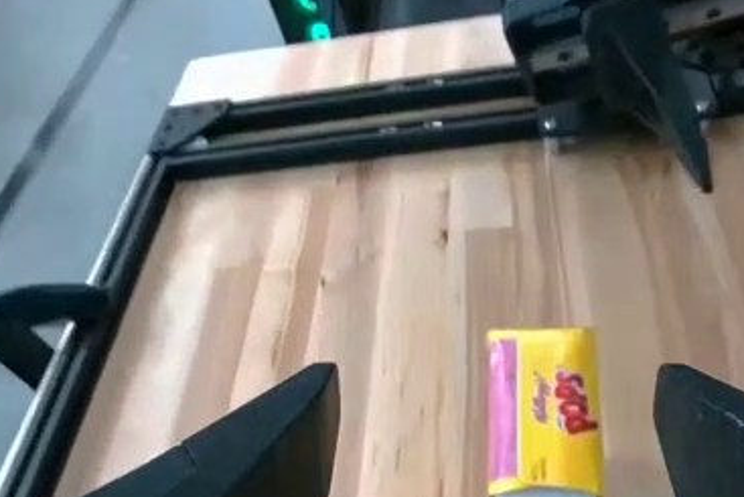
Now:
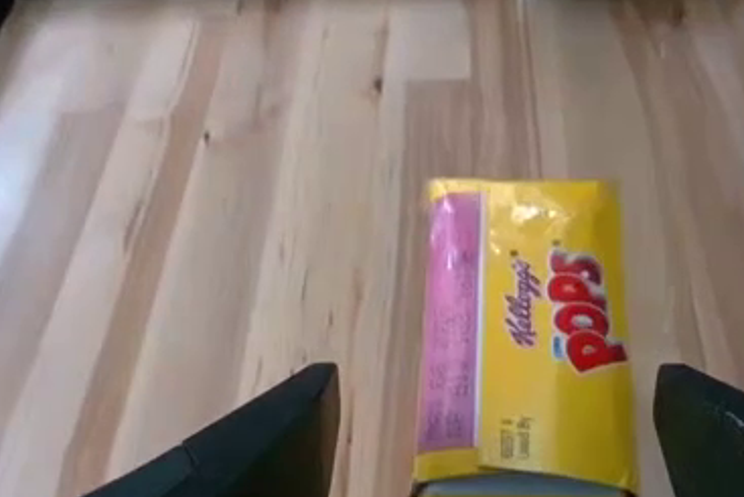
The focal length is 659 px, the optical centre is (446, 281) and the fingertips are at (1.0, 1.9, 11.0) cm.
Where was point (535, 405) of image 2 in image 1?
[548, 452]
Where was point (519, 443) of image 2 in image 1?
[541, 471]
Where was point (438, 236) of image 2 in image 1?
[494, 363]
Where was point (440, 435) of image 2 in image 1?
[501, 471]
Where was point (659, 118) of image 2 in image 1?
[655, 249]
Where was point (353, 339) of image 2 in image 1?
[439, 426]
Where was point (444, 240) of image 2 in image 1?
[498, 366]
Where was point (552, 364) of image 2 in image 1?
[557, 431]
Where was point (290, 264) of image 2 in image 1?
[391, 375]
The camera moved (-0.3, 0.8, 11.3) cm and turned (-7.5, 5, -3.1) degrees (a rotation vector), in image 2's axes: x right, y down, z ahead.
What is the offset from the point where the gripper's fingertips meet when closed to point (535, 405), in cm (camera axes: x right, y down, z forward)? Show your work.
In image 1: (548, 452)
Lens distortion: small
With the camera's turn undone = (548, 452) rotated by (7.5, -5, 3.1) degrees = (481, 365)
Shift in x = 481 - 535 = -54 px
Pixels from centre = 481 - 446 = 35 px
Depth = (focal length * move right - pixels from centre * move ahead) / shift = (659 * (-0.3) - 35 * 11.3) / (-54) = (-197.7 - 395.5) / (-54) = -593.2 / (-54) = 11.0 cm
Right of the camera = (x - centre x) * depth / focal length = (535 - 446) * 11.0 / 659 = 1.5 cm
Down from the camera = (y - centre y) * depth / focal length = (405 - 281) * 11.0 / 659 = 2.1 cm
Offset = (right, down, depth) - fingertips = (1.5, 2.1, 11.0) - (1.0, 1.9, 11.0) = (0.5, 0.2, 0.0) cm
Between the fingers? yes
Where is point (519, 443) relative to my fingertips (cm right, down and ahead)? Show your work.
In image 1: (541, 471)
Lens distortion: small
With the camera's turn undone = (541, 471) rotated by (7.5, -5, 3.1) degrees = (473, 382)
Shift in y = 382 - 443 = -61 px
Pixels from centre = 382 - 281 = 101 px
Depth = (focal length * move down - pixels from centre * move ahead) / shift = (659 * 0.8 - 101 * 11.3) / (-61) = (527.2 - 1141.3) / (-61) = -614.1 / (-61) = 10.1 cm
Right of the camera = (x - centre x) * depth / focal length = (519 - 446) * 10.1 / 659 = 1.1 cm
Down from the camera = (y - centre y) * depth / focal length = (443 - 281) * 10.1 / 659 = 2.5 cm
Offset = (right, down, depth) - fingertips = (1.1, 2.5, 10.1) - (1.0, 1.9, 11.0) = (0.1, 0.6, -0.9) cm
Between the fingers? yes
